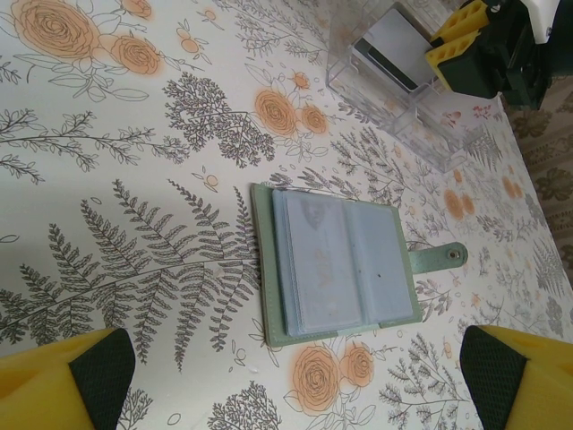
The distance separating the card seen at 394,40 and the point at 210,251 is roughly 26.6 cm.
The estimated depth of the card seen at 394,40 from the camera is 32.7 cm.
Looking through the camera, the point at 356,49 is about 33.3 cm away.
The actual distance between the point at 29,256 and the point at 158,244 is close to 5.6 cm.
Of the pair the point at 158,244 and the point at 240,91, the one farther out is the point at 240,91.
